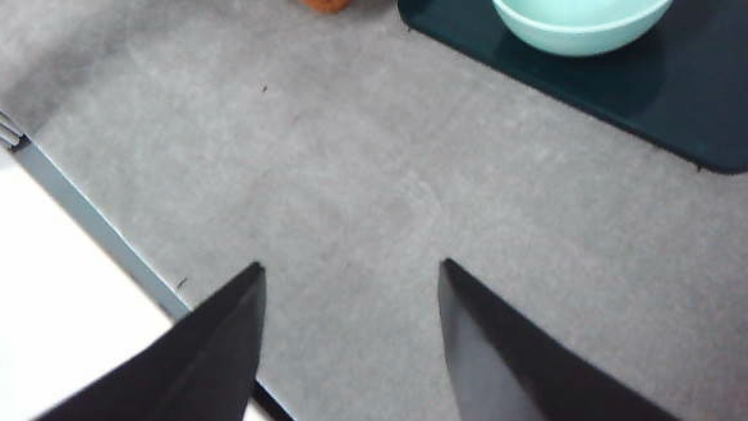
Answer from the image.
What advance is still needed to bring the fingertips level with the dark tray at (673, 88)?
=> approx. 0.237 meters
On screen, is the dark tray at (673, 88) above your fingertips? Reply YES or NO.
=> YES
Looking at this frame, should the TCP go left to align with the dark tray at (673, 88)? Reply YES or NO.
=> NO
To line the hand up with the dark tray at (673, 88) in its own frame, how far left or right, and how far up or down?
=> 0.197 meters right, then 0.026 meters down
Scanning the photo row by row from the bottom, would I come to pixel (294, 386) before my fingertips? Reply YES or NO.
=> YES
